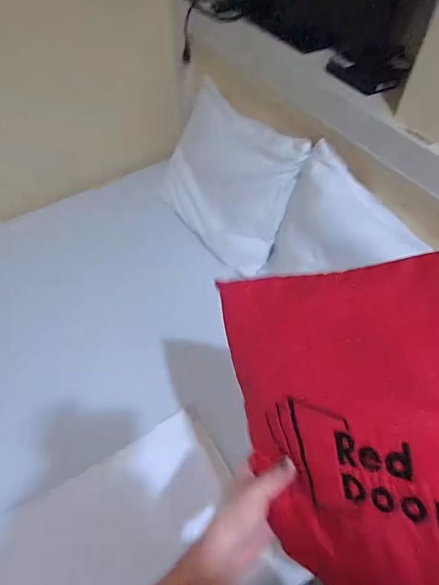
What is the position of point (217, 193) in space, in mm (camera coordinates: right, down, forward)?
(-7, -278, 1091)

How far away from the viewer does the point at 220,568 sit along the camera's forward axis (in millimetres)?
366

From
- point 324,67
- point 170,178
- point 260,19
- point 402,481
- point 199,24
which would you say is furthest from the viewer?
point 170,178

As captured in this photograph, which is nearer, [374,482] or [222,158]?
[374,482]

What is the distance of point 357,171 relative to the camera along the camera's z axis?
2.642 feet

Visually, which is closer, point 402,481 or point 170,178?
point 402,481

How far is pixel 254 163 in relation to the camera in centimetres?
97.5

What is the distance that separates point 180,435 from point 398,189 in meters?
0.673

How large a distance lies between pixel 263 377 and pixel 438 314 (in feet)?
0.531

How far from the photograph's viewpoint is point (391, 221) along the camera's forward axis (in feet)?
2.351

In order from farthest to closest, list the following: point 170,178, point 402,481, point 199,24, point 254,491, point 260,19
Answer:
point 170,178
point 199,24
point 260,19
point 254,491
point 402,481

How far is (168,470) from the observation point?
0.800 meters

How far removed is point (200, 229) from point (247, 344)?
806 mm

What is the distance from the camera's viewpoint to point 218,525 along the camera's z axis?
375 millimetres

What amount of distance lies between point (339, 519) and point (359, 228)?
55.5 cm

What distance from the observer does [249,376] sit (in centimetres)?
39.3

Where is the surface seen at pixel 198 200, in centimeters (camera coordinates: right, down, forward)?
(-6.2, -27.2, 114.1)

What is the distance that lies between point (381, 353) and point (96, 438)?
2.232 ft

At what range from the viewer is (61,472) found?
2.491ft

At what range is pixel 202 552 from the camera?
1.203 feet

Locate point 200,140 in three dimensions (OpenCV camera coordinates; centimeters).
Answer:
(-5.7, -44.3, 112.7)

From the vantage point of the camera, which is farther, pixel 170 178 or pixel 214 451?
pixel 170 178

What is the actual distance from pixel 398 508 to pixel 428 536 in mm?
23
